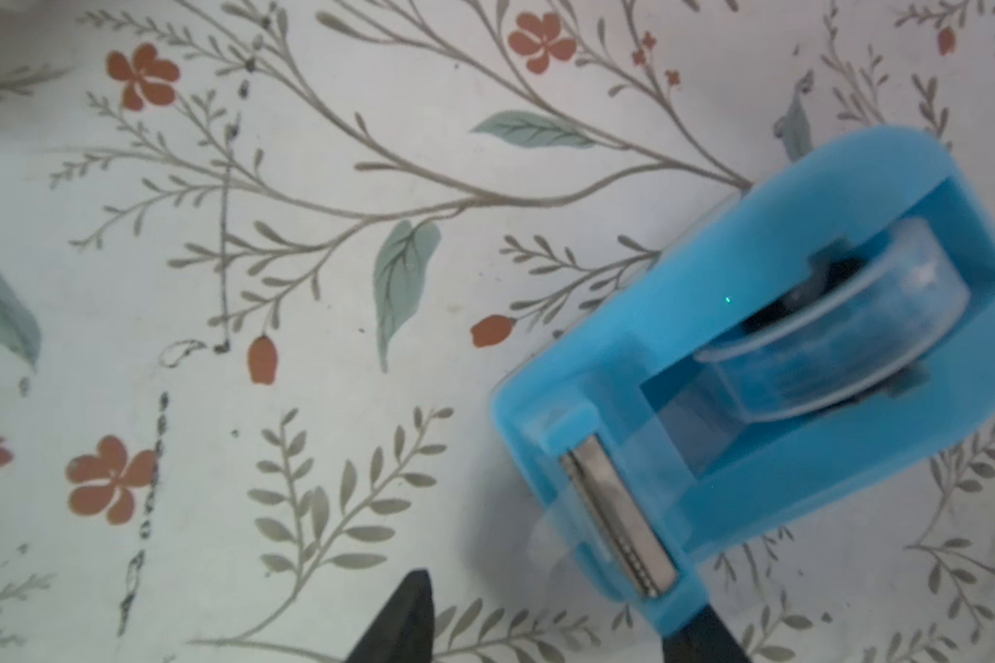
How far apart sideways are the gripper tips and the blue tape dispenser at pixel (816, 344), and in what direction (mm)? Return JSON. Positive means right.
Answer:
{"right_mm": 41}
